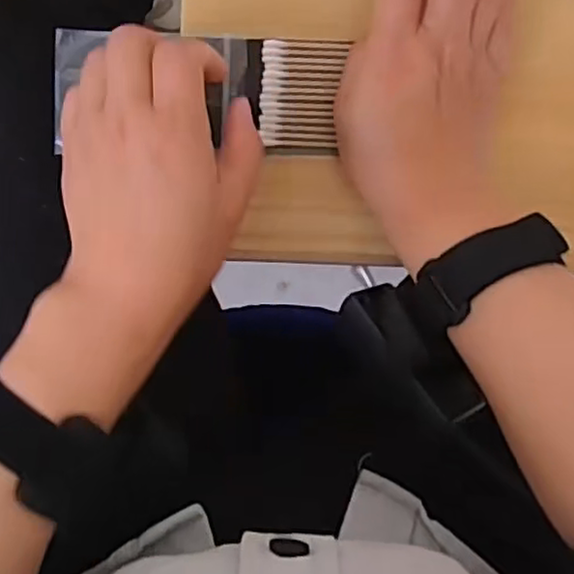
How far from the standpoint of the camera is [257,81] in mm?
333

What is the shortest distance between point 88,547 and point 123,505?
2.1cm

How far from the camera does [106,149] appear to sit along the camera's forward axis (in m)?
0.258

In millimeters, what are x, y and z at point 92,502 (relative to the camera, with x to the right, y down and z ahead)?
(-84, 88, 287)

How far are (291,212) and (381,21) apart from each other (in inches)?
4.54

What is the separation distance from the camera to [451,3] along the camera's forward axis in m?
0.294

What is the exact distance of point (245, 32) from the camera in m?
0.326

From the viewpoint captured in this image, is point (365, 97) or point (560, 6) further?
point (560, 6)

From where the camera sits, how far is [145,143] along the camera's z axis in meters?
0.251

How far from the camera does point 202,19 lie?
0.323 metres

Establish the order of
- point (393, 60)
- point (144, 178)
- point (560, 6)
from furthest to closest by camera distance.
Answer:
point (560, 6), point (393, 60), point (144, 178)

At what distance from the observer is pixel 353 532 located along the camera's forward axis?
330 millimetres

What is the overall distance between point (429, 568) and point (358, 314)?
120 mm

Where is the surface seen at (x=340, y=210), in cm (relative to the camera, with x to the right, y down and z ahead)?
(2.9, -4.5, 37.1)

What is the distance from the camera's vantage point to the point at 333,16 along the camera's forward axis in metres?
0.325

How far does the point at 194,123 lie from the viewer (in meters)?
0.256

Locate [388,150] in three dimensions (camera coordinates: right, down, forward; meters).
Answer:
(0.047, -0.066, 0.310)

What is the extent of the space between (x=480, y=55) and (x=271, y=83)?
0.103 metres

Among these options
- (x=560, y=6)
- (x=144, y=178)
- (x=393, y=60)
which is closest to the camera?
(x=144, y=178)

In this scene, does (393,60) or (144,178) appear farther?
(393,60)

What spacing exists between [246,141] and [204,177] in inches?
1.38

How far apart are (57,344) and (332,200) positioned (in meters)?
0.181

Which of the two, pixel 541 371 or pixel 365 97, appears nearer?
pixel 541 371
